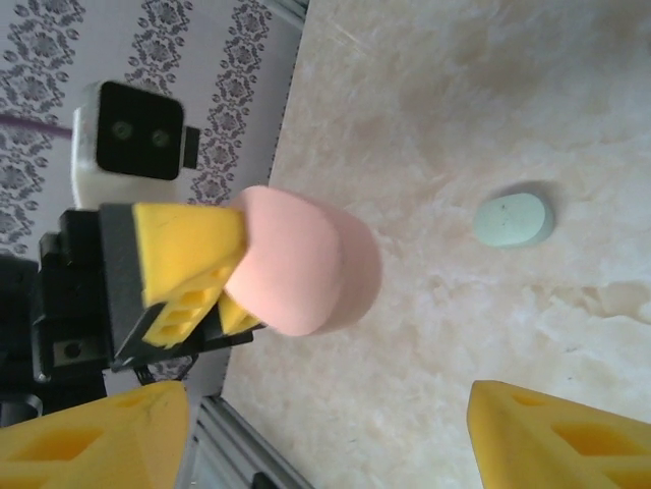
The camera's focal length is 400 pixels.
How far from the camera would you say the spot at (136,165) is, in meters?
About 0.186 meters.
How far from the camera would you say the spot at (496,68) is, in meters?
About 0.377 meters.
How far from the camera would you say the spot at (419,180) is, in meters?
About 0.425 meters.
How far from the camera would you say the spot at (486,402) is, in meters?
About 0.084 meters.
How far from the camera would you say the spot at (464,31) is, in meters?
About 0.414 meters.
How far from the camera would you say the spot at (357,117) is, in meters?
About 0.525 meters.
